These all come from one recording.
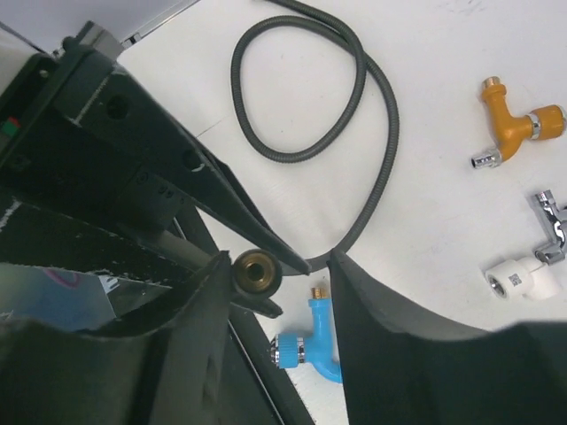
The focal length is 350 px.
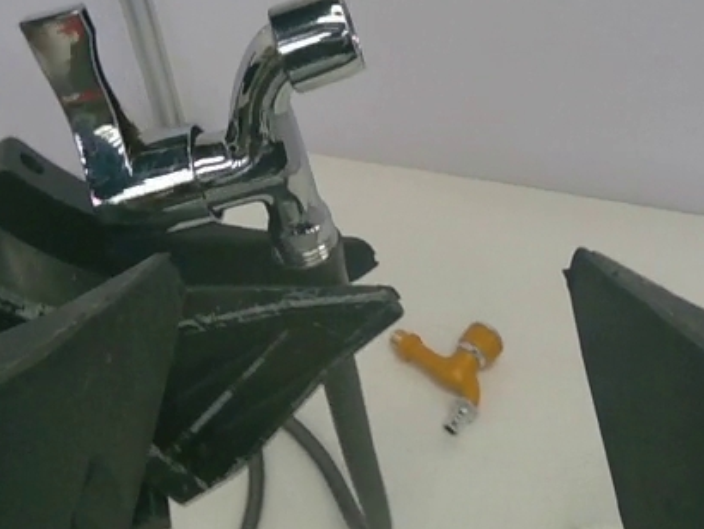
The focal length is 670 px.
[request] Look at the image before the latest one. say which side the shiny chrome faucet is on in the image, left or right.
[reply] right
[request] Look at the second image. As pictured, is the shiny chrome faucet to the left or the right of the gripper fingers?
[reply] left
